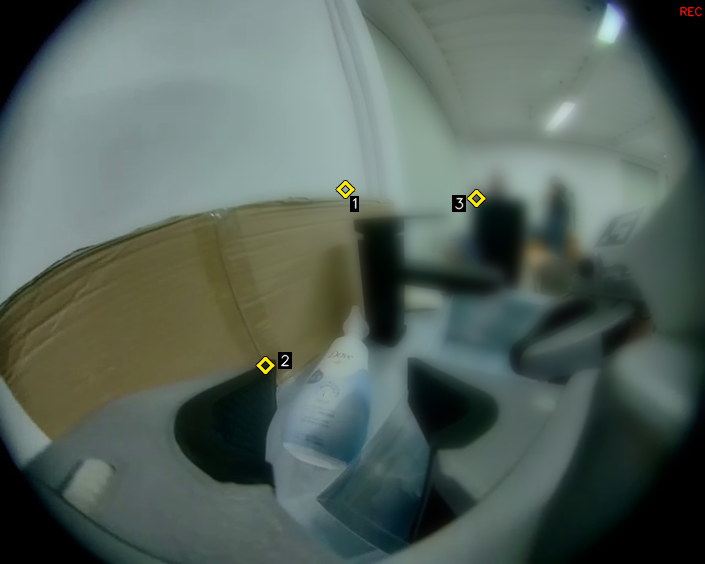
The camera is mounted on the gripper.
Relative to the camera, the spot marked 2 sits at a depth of 2.9 inches.
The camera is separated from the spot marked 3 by 41.7 inches.
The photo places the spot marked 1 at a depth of 10.4 inches.
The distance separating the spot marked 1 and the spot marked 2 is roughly 11.0 inches.
